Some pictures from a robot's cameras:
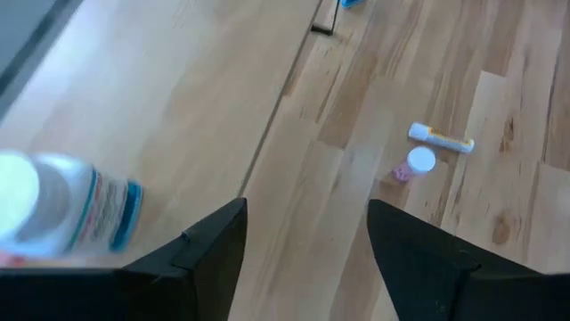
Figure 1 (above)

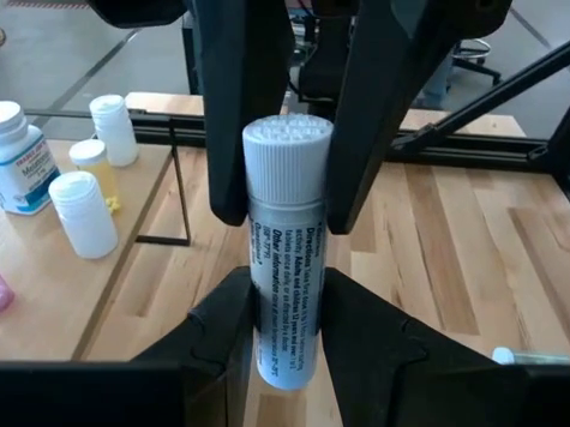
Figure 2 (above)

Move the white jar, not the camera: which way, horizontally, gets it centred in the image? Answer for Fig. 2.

right

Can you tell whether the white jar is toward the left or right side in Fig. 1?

left

